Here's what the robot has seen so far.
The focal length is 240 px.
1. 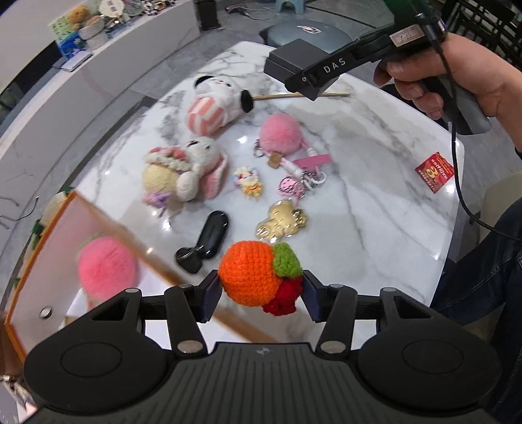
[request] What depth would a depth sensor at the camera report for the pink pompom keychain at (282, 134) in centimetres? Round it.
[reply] 33 cm
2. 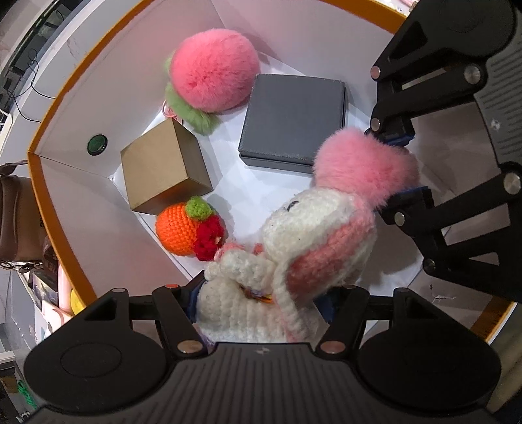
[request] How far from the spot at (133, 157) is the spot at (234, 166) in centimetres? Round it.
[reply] 9 cm
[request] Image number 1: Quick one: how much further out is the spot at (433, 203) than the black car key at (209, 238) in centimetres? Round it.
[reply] 8 cm
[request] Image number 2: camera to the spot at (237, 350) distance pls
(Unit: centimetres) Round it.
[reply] 6 cm
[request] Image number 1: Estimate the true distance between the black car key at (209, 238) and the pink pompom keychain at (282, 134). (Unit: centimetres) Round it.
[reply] 18 cm
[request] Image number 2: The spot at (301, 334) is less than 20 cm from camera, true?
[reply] yep
